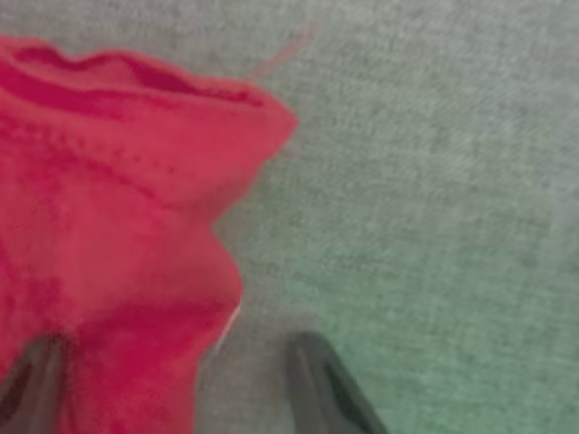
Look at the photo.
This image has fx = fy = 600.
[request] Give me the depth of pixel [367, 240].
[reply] 111 mm, roughly.
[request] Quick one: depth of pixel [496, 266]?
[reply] I'd estimate 114 mm.
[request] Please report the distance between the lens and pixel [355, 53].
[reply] Depth: 115 mm.
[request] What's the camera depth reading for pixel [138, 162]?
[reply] Roughly 101 mm from the viewpoint.
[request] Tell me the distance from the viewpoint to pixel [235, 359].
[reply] 102 mm, roughly.
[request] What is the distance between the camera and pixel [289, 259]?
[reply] Close to 107 mm.
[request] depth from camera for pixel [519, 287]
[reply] Estimated at 114 mm.
